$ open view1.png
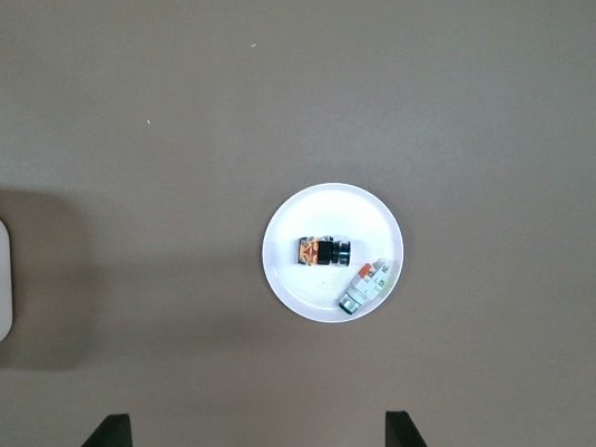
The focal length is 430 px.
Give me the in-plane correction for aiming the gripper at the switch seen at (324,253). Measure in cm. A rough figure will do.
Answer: 6 cm to the right and 3 cm up.
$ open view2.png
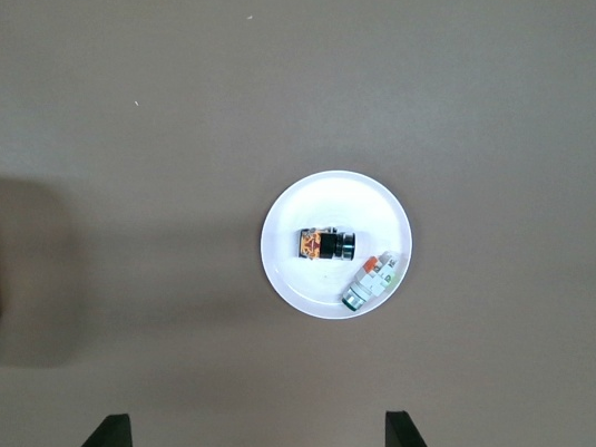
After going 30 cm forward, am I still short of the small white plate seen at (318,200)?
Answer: Yes.
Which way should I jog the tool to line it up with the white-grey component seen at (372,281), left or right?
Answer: Right.
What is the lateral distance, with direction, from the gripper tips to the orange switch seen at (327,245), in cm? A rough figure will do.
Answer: 6 cm to the right.
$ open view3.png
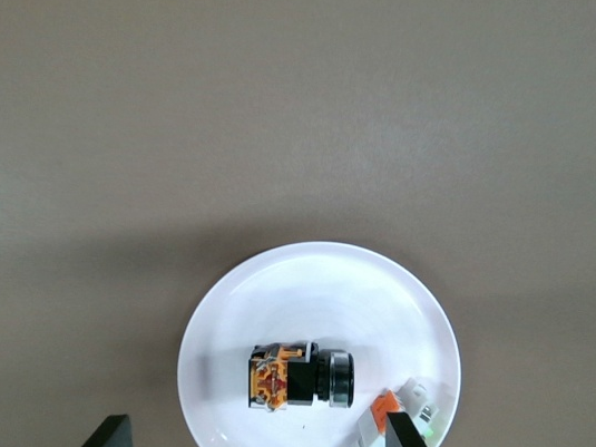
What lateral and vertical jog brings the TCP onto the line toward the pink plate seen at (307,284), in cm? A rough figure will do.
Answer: 3 cm to the right and 3 cm up.
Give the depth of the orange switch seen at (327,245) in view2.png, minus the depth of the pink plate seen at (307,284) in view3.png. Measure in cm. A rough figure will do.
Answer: 23 cm.
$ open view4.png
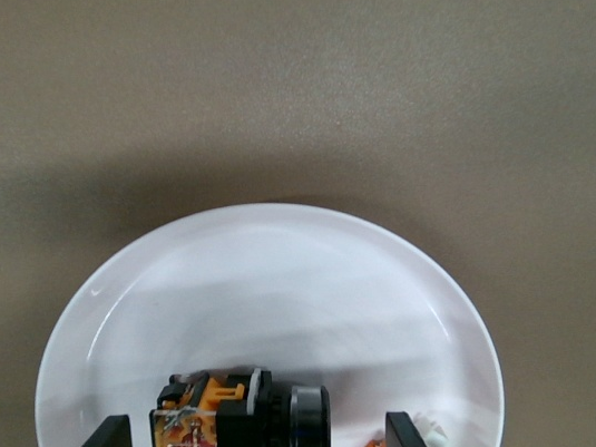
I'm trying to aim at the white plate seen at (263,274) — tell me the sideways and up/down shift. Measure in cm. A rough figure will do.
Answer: 0 cm to the right and 5 cm up.
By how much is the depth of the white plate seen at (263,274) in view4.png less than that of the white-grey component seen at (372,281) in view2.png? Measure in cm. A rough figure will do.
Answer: 35 cm.
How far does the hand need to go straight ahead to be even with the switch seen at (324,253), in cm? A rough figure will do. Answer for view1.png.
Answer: 40 cm.
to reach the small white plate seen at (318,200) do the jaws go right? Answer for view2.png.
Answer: Yes.
